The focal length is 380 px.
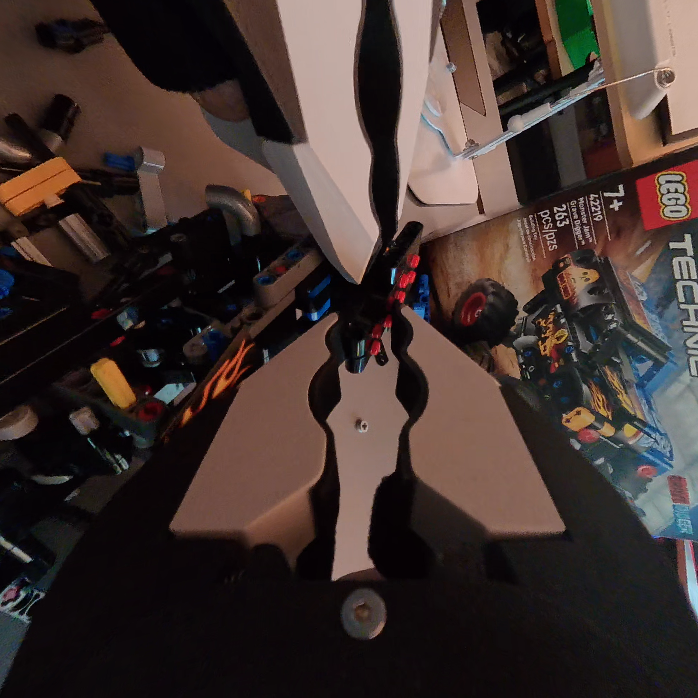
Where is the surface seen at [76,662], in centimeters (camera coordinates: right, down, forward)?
(-3.4, 3.9, 5.0)

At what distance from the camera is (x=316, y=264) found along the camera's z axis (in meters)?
0.134

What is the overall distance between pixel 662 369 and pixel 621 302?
50 mm

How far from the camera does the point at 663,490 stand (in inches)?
10.22

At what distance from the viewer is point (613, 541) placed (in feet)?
0.196

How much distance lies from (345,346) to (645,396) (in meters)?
0.233

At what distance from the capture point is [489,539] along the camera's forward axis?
6.1 centimetres

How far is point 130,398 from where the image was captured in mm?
99

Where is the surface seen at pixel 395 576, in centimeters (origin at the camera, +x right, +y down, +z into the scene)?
(2.8, 13.0, 22.0)

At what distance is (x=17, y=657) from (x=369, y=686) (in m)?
0.045

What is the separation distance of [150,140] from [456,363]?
6.34 inches

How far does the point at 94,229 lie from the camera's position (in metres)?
0.142

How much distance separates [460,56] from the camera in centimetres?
46.9

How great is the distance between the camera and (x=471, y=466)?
0.073m

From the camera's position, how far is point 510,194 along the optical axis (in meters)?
0.548

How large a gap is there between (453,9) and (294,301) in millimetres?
546

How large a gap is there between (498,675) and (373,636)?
1.5 centimetres

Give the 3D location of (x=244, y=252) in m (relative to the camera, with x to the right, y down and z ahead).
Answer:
(-0.036, -0.034, 0.136)
